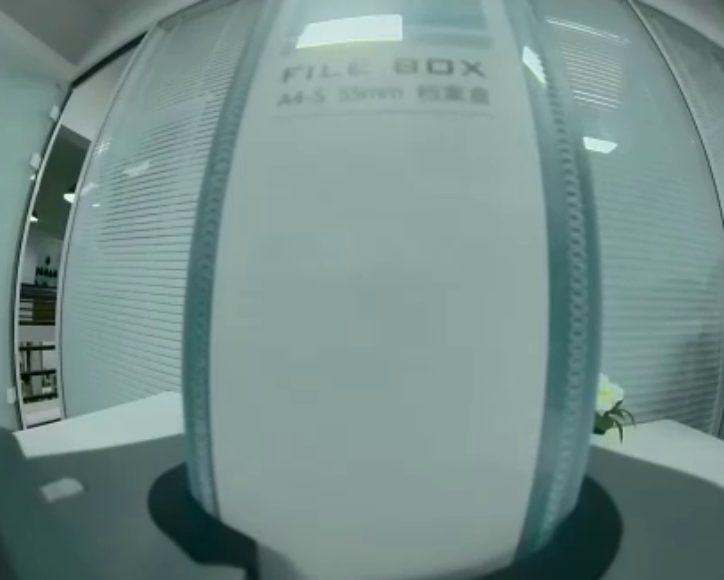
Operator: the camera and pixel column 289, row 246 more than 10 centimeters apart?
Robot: No
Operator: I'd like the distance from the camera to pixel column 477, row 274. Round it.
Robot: 5 centimeters
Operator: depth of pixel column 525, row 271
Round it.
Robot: 5 centimeters
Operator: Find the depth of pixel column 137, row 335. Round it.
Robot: 63 centimeters
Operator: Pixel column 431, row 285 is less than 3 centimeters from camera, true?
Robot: No
